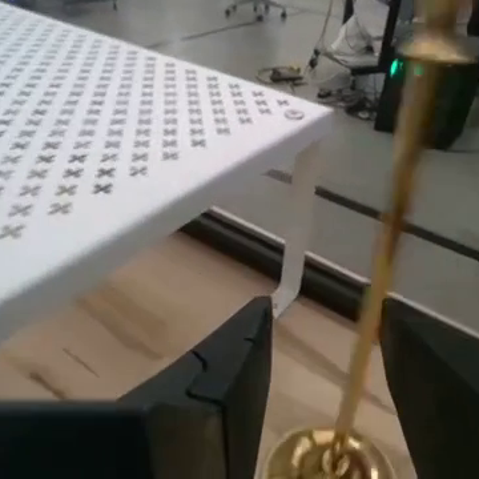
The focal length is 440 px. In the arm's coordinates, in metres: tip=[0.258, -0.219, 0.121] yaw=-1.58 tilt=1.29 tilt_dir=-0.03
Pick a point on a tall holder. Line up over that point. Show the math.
Tall holder: pixel (322, 453)
Going straight down, the gripper lands at: (327, 321)
Gap right in the picture ≈ 0.012 m
Gap up in the picture ≈ 0.017 m, after correcting for the viewing angle (in raw pixels, the point is below the landing spot)
Picture right, in the arm's axes = (cos(yaw), sin(yaw)) = (cos(-1.58), sin(-1.58)) = (-0.009, -1.000)
Picture up, in the arm's axes = (-sin(yaw), cos(yaw)) = (1.000, -0.009)
Move = gap right * picture right + gap up * picture up = 0.012 * (-0.009, -1.000) + 0.017 * (1.000, -0.009) = (0.017, -0.012) m
Goal = tip + move = (0.258, -0.219) + (0.017, -0.012) = (0.275, -0.231) m
Length of the move = sqrt(0.017^2 + (-0.012)^2) = 0.021 m
Lined up before the move (within 0.02 m)? 0.021 >= 0.02, so no
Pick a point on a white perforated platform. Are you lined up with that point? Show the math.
White perforated platform: pixel (53, 141)
Going straight down, the gripper lands at: (327, 321)
Gap right in the picture ≈ -0.104 m
Gap up in the picture ≈ 0.085 m
Picture right, in the arm's axes = (cos(yaw), sin(yaw)) = (cos(-1.58), sin(-1.58)) = (-0.009, -1.000)
Picture up, in the arm's axes = (-sin(yaw), cos(yaw)) = (1.000, -0.009)
Move = gap right * picture right + gap up * picture up = -0.104 * (-0.009, -1.000) + 0.085 * (1.000, -0.009) = (0.086, 0.103) m
Goal = tip + move = (0.258, -0.219) + (0.086, 0.103) = (0.344, -0.116) m
Length of the move = sqrt(0.086^2 + 0.103^2) = 0.134 m
Lined up (within 0.02 m)? 0.134 >= 0.02, so no
